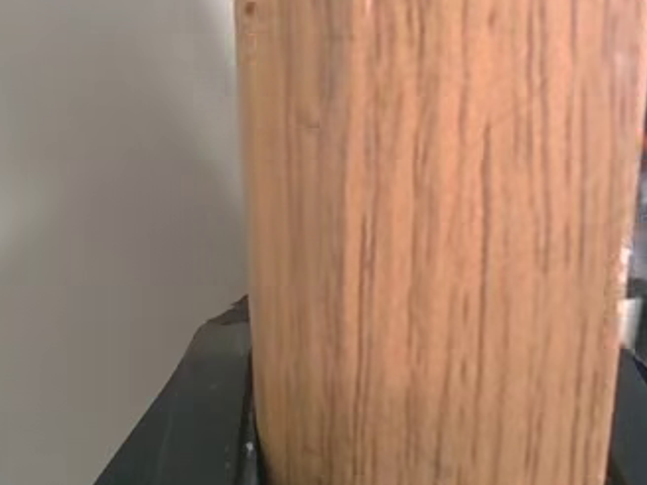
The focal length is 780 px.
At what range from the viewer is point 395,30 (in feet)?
0.176

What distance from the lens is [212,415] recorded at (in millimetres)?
67

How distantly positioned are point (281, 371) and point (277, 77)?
23 millimetres

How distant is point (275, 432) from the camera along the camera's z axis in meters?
0.062

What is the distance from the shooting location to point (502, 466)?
0.194 ft

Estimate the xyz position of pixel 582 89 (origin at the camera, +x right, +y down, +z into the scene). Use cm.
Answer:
(1.8, -1.1, 5.5)

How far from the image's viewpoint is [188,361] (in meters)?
0.075

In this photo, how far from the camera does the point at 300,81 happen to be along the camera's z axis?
56 mm

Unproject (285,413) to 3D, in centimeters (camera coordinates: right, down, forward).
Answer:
(-0.3, 1.3, 6.1)

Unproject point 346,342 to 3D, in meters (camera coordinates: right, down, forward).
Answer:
(0.002, 0.007, 0.057)

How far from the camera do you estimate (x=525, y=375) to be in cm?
5.8

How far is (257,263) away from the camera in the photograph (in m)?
0.062

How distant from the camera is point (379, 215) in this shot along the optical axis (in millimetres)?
56
